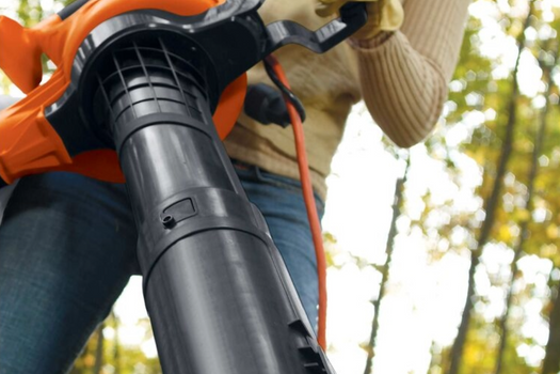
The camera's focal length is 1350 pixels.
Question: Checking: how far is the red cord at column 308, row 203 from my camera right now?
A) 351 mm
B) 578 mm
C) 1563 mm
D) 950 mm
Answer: C

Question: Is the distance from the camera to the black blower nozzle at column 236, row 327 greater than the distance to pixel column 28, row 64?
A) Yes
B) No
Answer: B

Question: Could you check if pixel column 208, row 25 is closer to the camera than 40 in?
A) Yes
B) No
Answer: B

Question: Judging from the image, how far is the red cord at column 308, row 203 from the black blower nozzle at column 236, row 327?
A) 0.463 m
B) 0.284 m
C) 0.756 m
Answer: A

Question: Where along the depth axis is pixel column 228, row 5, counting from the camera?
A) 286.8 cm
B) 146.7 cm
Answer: B

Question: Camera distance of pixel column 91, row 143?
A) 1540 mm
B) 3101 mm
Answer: A

